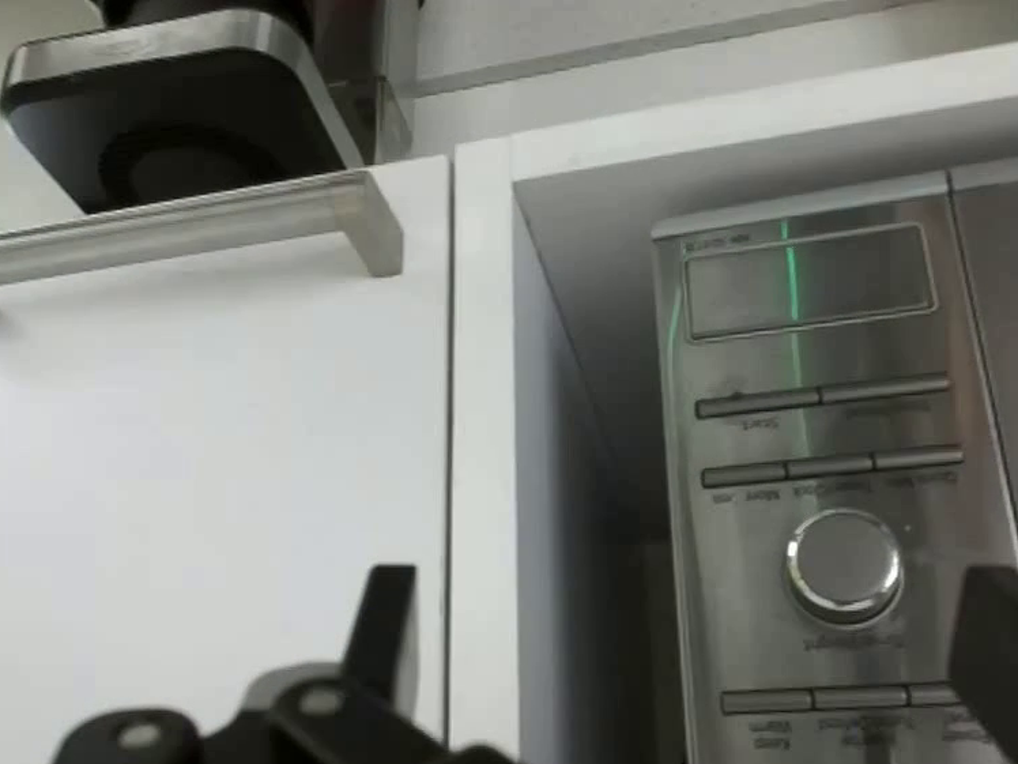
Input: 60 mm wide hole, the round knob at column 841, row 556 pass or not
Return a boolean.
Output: True
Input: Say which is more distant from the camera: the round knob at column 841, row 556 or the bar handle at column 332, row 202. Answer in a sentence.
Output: The more distant is the bar handle.
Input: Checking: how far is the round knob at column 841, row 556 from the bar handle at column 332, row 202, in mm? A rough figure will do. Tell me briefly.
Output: Roughly 175 mm in a straight line.
